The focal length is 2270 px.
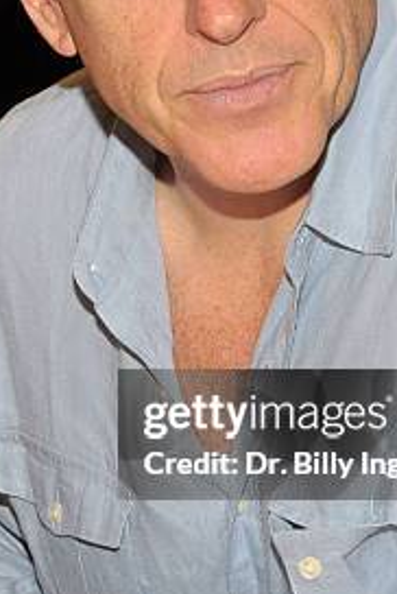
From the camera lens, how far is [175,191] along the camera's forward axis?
213 centimetres

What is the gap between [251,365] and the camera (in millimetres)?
2000

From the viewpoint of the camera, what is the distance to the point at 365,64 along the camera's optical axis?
194cm

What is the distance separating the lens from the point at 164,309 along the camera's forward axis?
207cm

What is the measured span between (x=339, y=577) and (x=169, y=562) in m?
0.21

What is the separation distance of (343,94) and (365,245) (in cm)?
13

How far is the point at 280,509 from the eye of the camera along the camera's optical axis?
1.88m

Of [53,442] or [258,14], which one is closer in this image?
[258,14]

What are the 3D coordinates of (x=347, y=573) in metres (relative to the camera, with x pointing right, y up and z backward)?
(0.12, -0.22, -1.82)

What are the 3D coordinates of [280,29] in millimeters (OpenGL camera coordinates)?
(65, 213, -1806)

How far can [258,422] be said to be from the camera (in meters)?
1.98

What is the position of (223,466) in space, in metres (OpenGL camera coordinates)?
(0.02, -0.15, -1.95)

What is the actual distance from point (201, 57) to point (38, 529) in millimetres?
528

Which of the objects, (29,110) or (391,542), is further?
(29,110)

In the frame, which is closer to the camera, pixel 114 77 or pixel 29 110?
pixel 114 77

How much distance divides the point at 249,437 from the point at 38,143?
428mm

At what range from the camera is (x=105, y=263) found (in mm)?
2087

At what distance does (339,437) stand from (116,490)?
234 millimetres

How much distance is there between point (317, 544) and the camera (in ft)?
6.06

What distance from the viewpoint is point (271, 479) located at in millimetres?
1919

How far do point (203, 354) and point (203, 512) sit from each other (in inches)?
6.9
